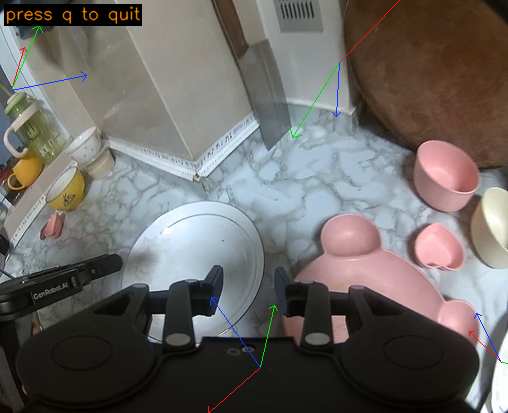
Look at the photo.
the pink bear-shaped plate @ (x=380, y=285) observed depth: 23.2 cm
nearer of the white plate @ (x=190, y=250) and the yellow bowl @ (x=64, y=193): the white plate
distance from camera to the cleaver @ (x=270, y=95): 38.5 cm
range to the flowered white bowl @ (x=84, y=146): 47.1 cm
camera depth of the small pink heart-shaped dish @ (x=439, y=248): 23.4 cm
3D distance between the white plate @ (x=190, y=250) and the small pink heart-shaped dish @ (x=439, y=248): 34.5 cm
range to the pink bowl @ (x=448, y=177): 28.7 cm
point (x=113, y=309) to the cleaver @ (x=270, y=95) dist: 41.0 cm
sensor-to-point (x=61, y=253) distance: 42.4 cm
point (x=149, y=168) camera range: 46.7 cm
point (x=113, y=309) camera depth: 7.4 cm
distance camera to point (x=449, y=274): 21.3 cm
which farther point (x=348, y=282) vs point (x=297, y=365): point (x=348, y=282)
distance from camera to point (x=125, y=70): 24.5 cm
